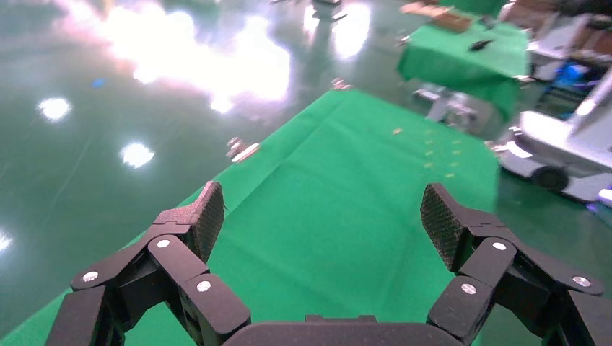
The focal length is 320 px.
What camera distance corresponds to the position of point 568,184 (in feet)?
5.74

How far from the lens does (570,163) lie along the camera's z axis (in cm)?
169.0

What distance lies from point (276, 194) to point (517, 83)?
1243 mm

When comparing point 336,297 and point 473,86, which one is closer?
point 336,297

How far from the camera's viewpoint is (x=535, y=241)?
1.53 metres

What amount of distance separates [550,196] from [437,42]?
1.17m

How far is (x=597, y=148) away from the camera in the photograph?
1.61m

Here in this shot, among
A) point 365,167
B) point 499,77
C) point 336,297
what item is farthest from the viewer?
point 499,77

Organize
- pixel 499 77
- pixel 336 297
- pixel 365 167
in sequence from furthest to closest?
1. pixel 499 77
2. pixel 365 167
3. pixel 336 297

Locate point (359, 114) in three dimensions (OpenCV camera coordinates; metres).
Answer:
(0.163, -0.191, 0.969)

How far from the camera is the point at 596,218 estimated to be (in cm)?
175.9

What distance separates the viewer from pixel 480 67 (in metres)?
1.34

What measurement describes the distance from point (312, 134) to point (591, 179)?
176.3cm

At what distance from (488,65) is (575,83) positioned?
2.40 m

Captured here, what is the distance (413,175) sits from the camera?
0.80 metres

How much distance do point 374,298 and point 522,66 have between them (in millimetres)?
1442

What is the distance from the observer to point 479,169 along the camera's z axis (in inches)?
34.49

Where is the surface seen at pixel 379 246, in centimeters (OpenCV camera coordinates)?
(14.4, 13.6, 61.6)

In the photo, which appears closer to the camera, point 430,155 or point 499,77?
point 430,155

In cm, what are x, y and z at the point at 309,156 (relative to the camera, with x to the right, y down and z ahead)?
(0.8, -4.9, 77.4)

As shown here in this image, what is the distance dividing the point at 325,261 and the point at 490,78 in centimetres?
123.3

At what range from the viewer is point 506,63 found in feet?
4.62

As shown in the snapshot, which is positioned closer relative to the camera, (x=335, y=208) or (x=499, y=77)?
(x=335, y=208)
